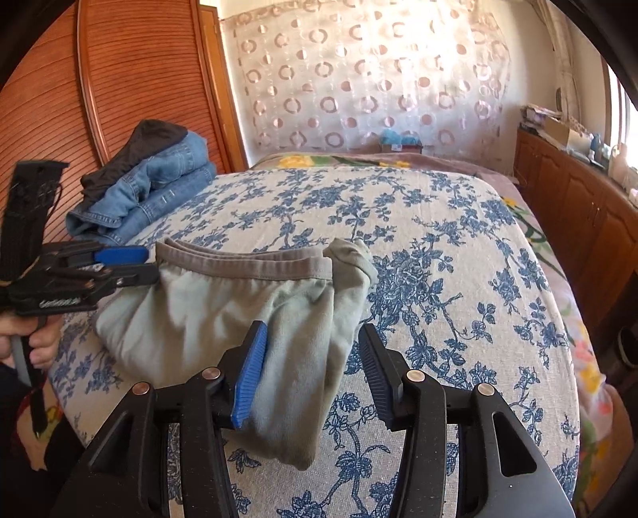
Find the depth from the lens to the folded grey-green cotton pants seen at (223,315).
About 13.6 cm from the camera.
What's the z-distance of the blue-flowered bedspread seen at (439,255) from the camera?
19.1 cm, roughly.
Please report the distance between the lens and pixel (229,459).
Maybe 9.5 cm.
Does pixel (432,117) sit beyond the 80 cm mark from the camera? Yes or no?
yes
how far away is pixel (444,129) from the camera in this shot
About 147.7 cm.
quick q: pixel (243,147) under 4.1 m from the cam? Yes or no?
yes
